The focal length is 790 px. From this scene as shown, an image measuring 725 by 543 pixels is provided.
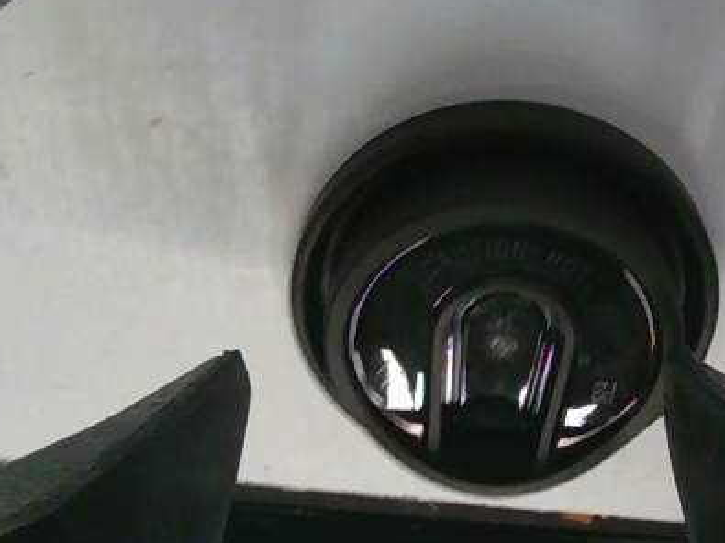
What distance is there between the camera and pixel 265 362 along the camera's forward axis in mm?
190

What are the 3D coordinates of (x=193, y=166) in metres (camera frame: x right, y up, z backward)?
(-0.033, 0.021, -0.164)

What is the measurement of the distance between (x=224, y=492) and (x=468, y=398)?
0.168 feet

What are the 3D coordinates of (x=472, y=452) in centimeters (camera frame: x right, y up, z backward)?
(2.4, -3.9, -16.8)

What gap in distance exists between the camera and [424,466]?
6.76 inches

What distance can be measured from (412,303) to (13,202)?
0.088 metres

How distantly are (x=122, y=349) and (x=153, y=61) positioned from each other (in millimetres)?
73

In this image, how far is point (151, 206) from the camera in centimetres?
17.1

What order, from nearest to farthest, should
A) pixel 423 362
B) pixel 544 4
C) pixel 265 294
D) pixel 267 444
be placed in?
pixel 544 4 → pixel 423 362 → pixel 265 294 → pixel 267 444

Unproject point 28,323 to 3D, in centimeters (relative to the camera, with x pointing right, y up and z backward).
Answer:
(-7.7, -1.2, -19.4)

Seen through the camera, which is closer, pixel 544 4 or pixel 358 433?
pixel 544 4

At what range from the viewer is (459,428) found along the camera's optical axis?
165 millimetres

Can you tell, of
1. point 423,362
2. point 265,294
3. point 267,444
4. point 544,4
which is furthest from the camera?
point 267,444

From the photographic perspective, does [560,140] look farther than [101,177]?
No

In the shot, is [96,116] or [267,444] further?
[267,444]

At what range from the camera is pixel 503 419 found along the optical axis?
0.531ft

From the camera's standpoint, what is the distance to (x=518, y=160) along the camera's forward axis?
0.141 m

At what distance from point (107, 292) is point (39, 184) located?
0.028 m

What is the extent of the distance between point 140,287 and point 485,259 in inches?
3.23

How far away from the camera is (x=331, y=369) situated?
0.541 feet

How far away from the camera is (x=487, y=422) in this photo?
163 millimetres

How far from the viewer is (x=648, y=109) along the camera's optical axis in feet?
0.467

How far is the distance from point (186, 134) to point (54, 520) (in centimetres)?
9.3
